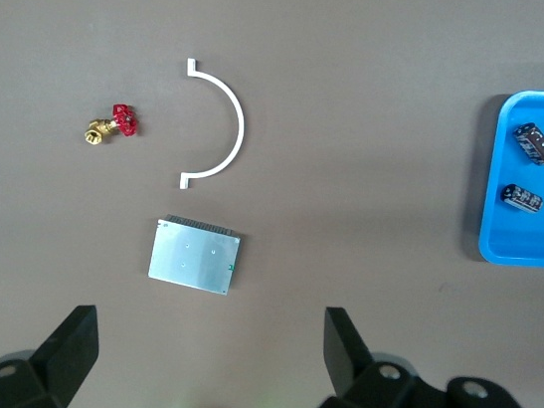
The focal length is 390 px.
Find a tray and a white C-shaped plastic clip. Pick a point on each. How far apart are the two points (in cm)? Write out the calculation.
Tray: at (513, 235), depth ≈ 61.3 cm
White C-shaped plastic clip: at (193, 73), depth ≈ 58.1 cm
Gap in the image plane ≈ 56.8 cm
Depth gap = 61.3 - 58.1 = 3.2 cm
Total distance = √(gap in the image plane² + depth gap²) = √(56.8² + 3.2²) = 56.9 cm
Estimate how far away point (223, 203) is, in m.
0.627
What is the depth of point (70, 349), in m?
0.127
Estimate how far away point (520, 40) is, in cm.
56.5
